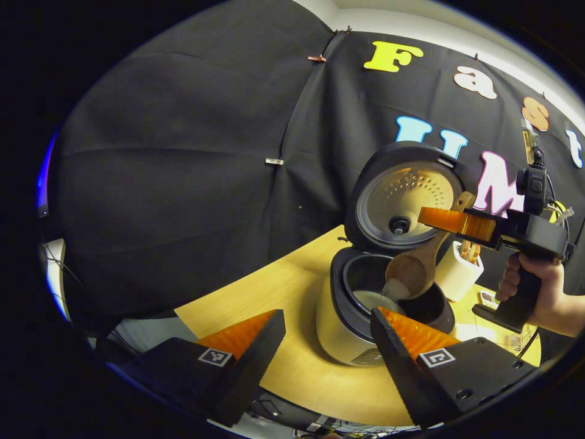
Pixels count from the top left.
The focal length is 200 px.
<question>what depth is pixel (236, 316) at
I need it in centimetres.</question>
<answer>33.4</answer>
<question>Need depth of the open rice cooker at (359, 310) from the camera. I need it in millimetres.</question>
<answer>224</answer>
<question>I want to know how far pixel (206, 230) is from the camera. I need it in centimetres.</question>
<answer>77.7</answer>
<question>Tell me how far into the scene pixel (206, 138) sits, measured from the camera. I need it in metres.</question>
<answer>0.602</answer>
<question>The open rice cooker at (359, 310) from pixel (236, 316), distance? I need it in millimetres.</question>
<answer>245</answer>
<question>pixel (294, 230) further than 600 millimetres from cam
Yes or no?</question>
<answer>Yes</answer>
